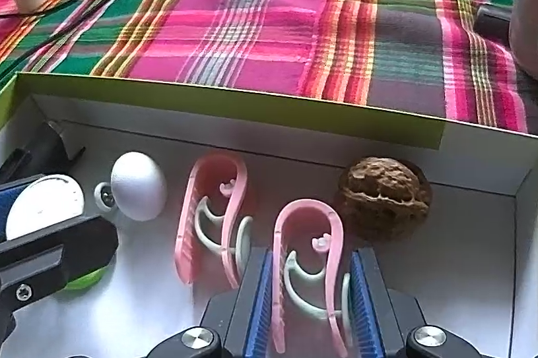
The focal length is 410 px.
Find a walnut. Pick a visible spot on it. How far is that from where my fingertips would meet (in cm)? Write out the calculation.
Where the fingertips would meet: pixel (310, 270), depth ≈ 12.9 cm
Walnut: pixel (382, 196), depth ≈ 12.2 cm
Forward = object depth - fingertip depth = 12.2 - 12.9 = -0.7 cm
Right of the fingertips ≈ 2.2 cm
Down from the fingertips ≈ -2.5 cm
Distance = √(forward² + right² + down²) = √((-0.7)² + 2.2² + (-2.5)²) = 3.4 cm
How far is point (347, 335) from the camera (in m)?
0.116
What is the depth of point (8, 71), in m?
0.222
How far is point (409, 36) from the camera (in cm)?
20.6
